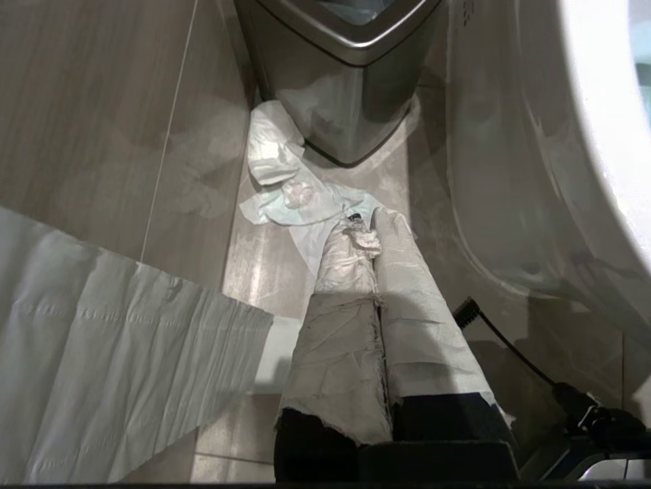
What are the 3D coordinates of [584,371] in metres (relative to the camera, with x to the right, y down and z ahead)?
(0.398, 0.194, 0.668)

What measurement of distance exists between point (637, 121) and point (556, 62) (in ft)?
0.217

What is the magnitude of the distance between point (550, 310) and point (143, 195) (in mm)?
618

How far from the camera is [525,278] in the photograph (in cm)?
63.9

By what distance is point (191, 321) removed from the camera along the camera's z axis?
0.861 ft

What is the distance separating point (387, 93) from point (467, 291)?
1.079 ft

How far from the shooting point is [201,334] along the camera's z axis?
28.5 cm

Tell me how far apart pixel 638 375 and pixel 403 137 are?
518 millimetres

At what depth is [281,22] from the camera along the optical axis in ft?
1.525

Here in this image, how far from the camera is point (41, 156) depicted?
0.860 feet

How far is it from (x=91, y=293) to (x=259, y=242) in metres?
0.534

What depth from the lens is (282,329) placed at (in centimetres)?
65.7

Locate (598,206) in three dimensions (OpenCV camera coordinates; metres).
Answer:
(0.175, -0.024, 0.281)

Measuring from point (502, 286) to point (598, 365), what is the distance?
186mm

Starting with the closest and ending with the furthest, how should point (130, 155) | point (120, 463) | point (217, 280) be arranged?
point (120, 463) → point (130, 155) → point (217, 280)

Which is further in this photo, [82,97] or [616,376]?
[616,376]

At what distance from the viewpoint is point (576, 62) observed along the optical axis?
28.9cm

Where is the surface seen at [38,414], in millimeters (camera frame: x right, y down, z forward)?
(-92, 55, 140)

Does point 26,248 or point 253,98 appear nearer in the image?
point 26,248

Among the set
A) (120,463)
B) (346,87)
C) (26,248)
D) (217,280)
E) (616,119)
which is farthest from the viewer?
(217,280)

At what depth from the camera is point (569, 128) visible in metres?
0.295

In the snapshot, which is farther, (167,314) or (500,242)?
(500,242)

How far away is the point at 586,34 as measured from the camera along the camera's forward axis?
29.4 cm
